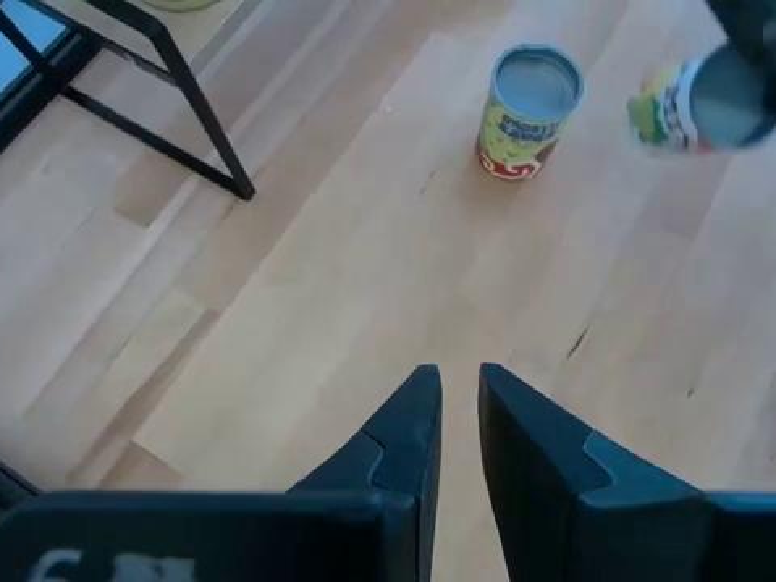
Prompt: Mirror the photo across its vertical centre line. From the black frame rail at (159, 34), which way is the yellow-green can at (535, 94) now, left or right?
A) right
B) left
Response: B)

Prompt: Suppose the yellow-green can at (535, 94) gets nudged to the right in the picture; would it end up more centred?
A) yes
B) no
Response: B)

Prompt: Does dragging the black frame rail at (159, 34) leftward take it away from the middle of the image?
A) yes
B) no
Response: A)

